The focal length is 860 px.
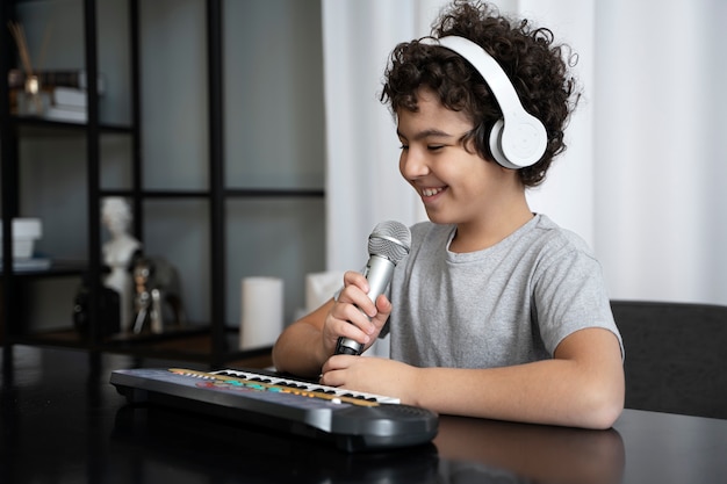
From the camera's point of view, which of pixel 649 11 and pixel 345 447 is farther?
pixel 649 11

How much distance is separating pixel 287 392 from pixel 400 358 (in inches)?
22.8

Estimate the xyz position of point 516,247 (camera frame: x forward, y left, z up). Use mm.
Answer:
(1308, -232, -9)

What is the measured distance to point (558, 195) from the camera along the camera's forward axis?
203 centimetres

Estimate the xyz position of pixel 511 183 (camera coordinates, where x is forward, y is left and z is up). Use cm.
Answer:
(134, -23, 9)

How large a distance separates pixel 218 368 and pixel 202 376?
0.11 m

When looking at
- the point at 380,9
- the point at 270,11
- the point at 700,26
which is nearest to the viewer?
the point at 700,26

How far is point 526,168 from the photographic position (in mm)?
1353

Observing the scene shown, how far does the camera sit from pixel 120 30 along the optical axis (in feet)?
11.4

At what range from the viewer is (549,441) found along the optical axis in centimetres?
84

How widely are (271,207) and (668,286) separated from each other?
1571 mm

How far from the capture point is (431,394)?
3.17 feet

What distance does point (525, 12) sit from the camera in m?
2.01

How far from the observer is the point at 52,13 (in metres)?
3.70

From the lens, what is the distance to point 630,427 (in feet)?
2.96

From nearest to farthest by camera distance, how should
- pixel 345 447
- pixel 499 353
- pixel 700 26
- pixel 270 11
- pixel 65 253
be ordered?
1. pixel 345 447
2. pixel 499 353
3. pixel 700 26
4. pixel 270 11
5. pixel 65 253

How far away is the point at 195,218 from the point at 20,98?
0.78 meters

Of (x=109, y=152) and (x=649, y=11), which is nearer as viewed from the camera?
(x=649, y=11)

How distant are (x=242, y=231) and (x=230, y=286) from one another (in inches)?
8.4

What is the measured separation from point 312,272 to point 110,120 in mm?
1140

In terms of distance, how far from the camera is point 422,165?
1245mm

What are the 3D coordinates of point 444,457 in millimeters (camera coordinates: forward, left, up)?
(771, -72, -194)

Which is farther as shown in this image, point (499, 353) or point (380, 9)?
point (380, 9)
